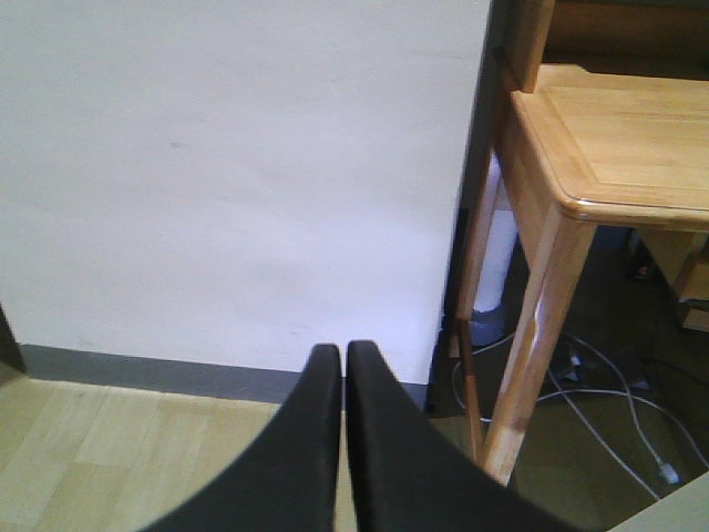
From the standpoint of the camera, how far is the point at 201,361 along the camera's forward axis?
1.189m

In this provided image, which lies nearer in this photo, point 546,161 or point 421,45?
point 546,161

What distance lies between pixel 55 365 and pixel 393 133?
0.934 metres

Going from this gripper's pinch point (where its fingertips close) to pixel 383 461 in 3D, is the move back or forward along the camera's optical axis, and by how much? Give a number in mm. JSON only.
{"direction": "back", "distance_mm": 47}

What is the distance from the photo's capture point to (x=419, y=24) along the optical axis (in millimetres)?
737

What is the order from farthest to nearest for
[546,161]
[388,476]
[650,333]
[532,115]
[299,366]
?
[650,333]
[299,366]
[532,115]
[546,161]
[388,476]

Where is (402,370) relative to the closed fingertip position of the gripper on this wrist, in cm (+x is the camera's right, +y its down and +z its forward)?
(12.5, 23.6, 102.3)

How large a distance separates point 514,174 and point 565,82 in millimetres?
177

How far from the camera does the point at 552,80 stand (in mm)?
828

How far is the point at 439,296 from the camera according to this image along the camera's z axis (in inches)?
39.67

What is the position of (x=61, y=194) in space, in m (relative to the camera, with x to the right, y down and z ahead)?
(-0.492, -0.085, 0.967)

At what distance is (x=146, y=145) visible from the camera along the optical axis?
0.890 metres

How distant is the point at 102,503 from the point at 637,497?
3.379 feet

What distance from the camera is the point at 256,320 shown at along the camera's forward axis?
1.099 meters

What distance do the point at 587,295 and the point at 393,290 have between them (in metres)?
0.826

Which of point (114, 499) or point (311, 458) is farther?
point (114, 499)

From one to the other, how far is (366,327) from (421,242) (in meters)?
0.234

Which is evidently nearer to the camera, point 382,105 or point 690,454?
point 382,105

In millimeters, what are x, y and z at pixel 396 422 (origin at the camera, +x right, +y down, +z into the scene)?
(8, 28, 84)

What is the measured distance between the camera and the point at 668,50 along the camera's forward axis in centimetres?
92.3

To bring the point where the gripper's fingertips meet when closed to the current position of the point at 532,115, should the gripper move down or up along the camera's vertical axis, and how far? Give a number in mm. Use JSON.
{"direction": "up", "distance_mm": 195}

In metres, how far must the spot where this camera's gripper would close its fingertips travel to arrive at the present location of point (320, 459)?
0.046

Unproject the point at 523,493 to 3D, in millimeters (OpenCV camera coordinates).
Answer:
(358, 497, 1095)

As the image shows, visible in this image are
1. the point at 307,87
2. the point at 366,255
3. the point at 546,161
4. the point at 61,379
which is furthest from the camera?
the point at 61,379

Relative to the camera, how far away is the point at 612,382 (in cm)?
132.5

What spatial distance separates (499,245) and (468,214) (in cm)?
12.2

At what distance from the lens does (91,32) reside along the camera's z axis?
789 millimetres
